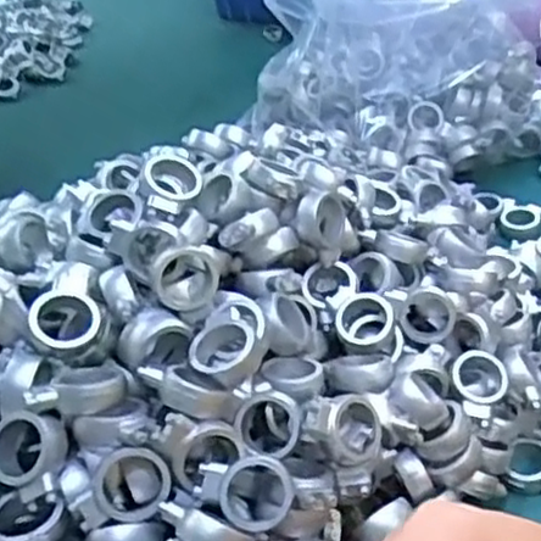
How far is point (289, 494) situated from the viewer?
28.8 cm

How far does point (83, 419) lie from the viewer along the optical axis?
29.4 cm

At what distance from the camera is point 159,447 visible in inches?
11.35

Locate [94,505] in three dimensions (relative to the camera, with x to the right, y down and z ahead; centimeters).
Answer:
(-5.9, 8.1, 28.6)

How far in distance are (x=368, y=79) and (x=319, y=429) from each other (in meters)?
0.334

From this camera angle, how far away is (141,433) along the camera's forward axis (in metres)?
0.289

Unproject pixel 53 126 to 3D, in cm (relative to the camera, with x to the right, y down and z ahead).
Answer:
(-19.2, -12.9, 76.9)

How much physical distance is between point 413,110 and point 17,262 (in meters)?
0.308

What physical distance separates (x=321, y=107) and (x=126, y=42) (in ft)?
1.035

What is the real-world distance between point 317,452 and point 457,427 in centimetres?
6.1

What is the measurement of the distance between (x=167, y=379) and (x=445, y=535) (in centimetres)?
12.2

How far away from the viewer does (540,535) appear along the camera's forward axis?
0.228 meters

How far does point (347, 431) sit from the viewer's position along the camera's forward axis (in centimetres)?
31.1

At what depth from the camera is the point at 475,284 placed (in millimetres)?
371

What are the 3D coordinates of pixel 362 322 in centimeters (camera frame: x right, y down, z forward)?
(4.2, 2.3, 36.0)

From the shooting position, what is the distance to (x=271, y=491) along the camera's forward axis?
0.300 m

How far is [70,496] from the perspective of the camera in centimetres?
29.6
